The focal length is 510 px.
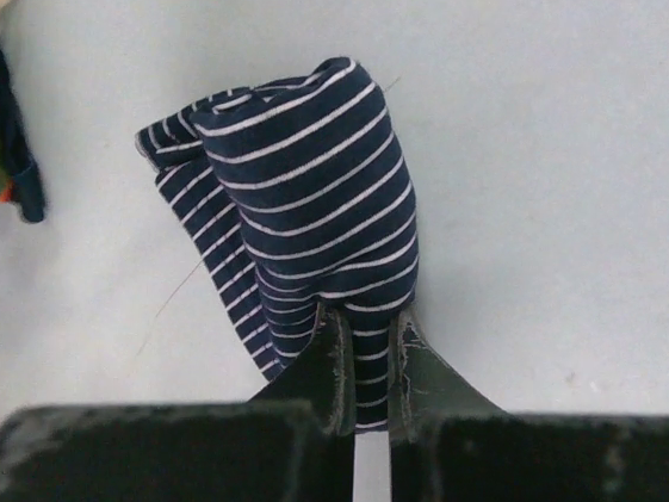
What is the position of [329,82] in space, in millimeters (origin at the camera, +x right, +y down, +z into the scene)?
(-1, -38, 116)

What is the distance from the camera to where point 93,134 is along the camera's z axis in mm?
228

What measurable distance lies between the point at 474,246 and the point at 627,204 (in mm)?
41

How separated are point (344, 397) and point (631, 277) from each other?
0.081 m

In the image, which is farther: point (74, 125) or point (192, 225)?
point (74, 125)

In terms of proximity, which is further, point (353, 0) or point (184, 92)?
point (184, 92)

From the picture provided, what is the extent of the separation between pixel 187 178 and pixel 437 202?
7.4 centimetres

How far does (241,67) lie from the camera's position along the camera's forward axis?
16.5 cm

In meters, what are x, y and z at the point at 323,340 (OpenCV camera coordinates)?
(-0.002, 0.018, 0.105)

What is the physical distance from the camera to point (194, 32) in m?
0.171

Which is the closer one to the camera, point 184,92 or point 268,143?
point 268,143

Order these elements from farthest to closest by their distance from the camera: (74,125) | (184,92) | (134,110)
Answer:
(74,125)
(134,110)
(184,92)

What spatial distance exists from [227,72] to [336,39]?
0.148 feet

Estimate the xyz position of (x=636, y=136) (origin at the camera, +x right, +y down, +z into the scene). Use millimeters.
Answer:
(66, -25, 106)

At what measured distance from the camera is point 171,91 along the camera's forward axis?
0.619 ft

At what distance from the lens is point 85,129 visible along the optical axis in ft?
0.758

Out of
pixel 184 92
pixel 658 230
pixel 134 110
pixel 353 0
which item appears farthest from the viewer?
pixel 134 110

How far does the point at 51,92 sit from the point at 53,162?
0.038 meters

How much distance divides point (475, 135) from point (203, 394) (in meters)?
0.196

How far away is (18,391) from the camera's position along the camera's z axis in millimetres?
439

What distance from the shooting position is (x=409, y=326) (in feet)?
0.393

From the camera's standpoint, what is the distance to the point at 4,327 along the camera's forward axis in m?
0.394

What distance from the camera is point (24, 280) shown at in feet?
1.110
